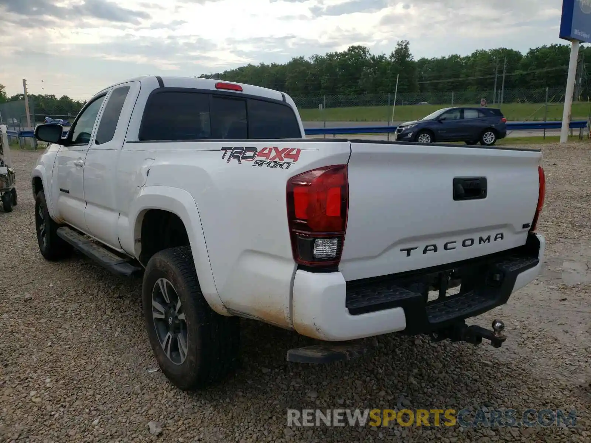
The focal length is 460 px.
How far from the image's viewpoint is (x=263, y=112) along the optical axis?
4.20 meters

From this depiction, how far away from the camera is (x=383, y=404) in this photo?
2.81 meters

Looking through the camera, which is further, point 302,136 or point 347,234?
point 302,136

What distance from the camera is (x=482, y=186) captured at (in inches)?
102

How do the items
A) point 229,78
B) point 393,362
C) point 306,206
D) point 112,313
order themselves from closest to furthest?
point 306,206, point 393,362, point 112,313, point 229,78

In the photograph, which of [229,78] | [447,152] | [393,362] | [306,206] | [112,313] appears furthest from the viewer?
[229,78]

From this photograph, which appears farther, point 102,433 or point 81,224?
point 81,224

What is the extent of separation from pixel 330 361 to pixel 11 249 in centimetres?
587

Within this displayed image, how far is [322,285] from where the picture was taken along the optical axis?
6.50 ft

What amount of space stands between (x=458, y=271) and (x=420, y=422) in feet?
2.94

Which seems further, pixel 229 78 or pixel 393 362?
pixel 229 78

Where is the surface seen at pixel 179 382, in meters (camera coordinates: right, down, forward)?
(-0.71, 0.98, 2.81)

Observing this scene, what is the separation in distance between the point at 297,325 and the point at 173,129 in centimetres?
231

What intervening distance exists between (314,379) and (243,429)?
646 millimetres

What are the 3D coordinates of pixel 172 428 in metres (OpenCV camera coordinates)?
(-0.69, 1.16, 2.60)

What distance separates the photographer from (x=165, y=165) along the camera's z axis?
288 centimetres

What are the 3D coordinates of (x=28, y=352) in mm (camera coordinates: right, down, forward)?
(-1994, 974, 3453)

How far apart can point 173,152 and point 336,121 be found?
2970 centimetres

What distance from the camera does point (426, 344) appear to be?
11.7 feet

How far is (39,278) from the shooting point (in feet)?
16.5

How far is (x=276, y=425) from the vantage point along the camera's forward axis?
2607mm

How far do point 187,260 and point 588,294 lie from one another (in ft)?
12.7

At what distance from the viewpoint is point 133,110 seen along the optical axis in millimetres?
3631
